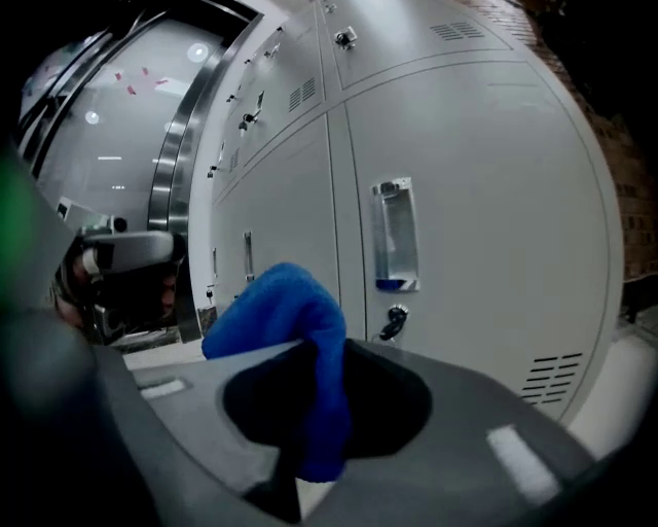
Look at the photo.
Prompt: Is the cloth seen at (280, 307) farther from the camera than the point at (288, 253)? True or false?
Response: False

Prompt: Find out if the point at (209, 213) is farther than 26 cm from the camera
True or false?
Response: True

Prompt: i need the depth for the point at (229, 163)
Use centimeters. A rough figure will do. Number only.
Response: 40

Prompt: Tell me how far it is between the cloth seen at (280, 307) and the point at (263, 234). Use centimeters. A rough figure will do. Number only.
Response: 22

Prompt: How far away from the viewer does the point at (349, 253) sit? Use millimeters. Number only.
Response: 172

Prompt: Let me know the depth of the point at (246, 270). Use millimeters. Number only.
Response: 322

